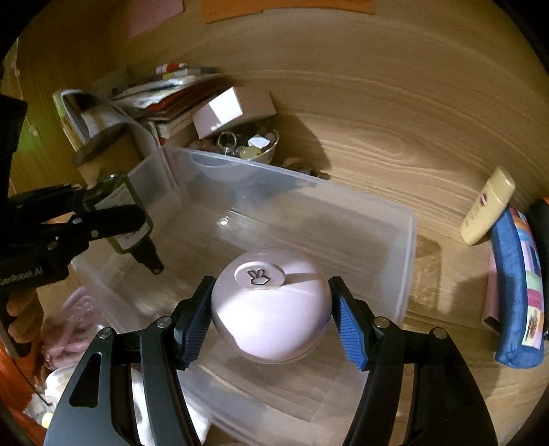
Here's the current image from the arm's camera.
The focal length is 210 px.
Which is farther from the spot the photo was taken from, the pale pink round container seen at (271,309) or the bin seen at (405,226)? the bin
Quick one: depth of the surface at (283,286) (centimeters)? 9 cm
what is distance of the surface at (259,107) to the camera
Answer in centimeters. 21 cm
